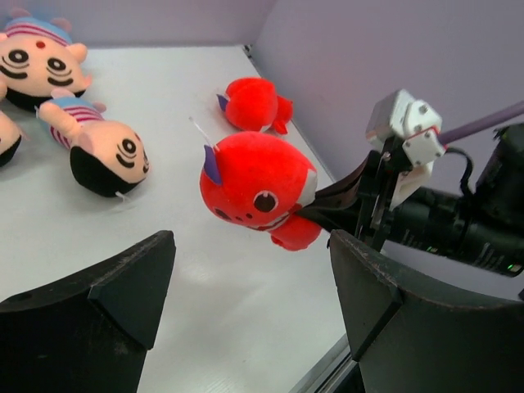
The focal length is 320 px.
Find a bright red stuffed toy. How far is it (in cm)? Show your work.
Location: (257, 179)
Edges: (245, 226), (285, 142)
Span in pixels = sqrt((285 - 245)^2 + (226 - 142)^2) = 93 px
True span: about 9.0 cm
Distance from the camera = focal length * true span / span in pixels = 320 * 9.0 / 93 = 31.0 cm
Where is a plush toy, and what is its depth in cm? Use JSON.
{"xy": [254, 106], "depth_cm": 62.8}
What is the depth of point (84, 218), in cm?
45.9
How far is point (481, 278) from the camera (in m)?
0.655
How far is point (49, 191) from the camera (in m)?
0.453
